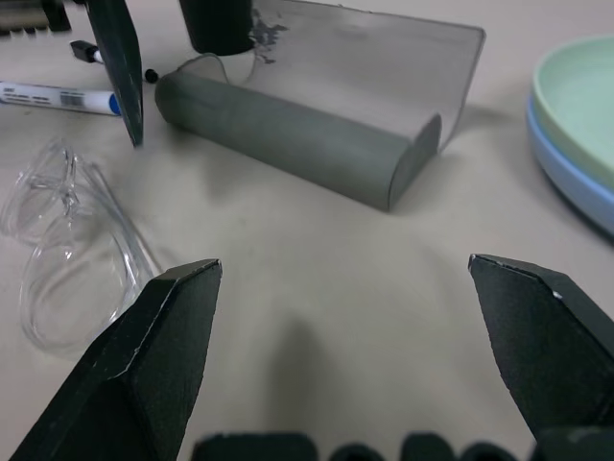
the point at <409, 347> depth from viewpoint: 12.2 centimetres
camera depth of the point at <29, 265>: 15.0 centimetres
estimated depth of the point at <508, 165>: 18.4 centimetres
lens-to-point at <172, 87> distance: 20.5 centimetres
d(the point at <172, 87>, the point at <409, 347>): 17.7 centimetres
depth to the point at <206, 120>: 19.7 centimetres
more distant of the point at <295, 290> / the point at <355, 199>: the point at <355, 199>
